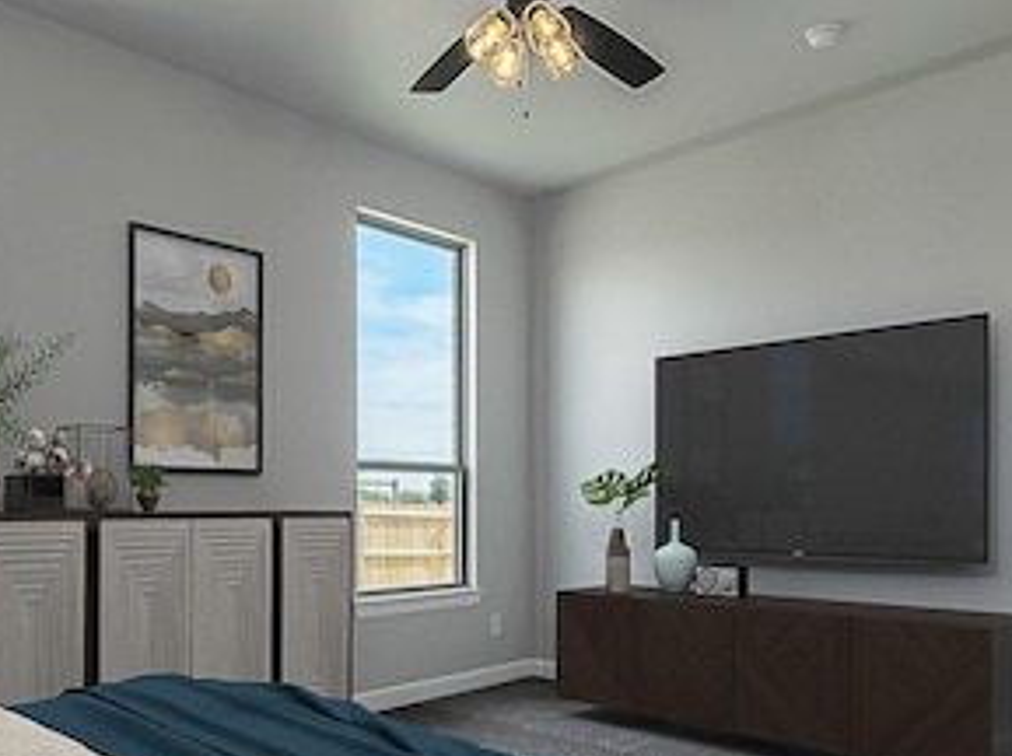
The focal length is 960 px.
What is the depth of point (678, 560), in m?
4.57
